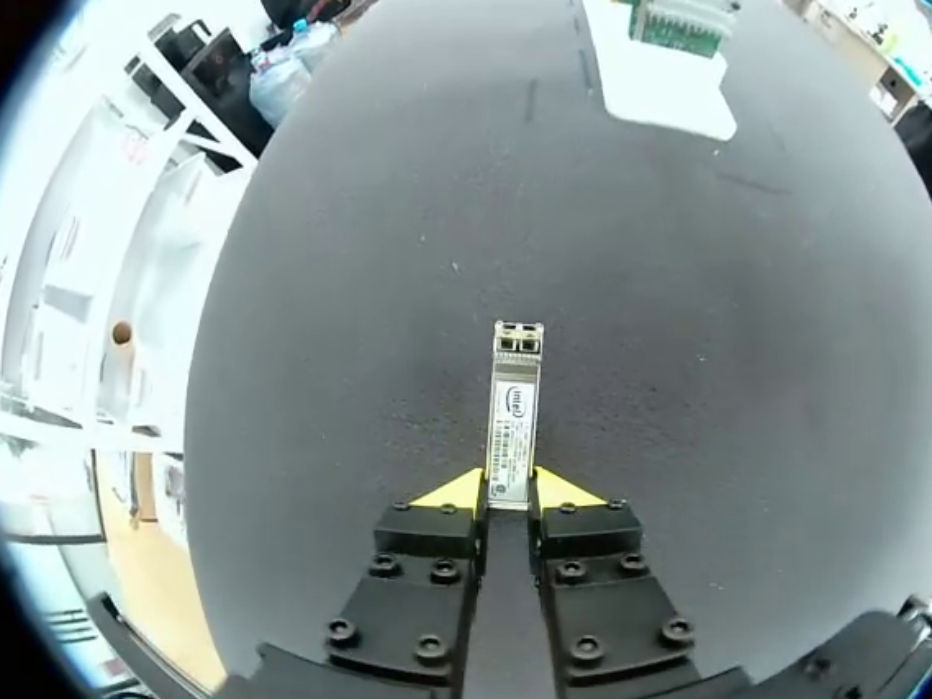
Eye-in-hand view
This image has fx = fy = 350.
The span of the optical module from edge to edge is 0.6 inches.
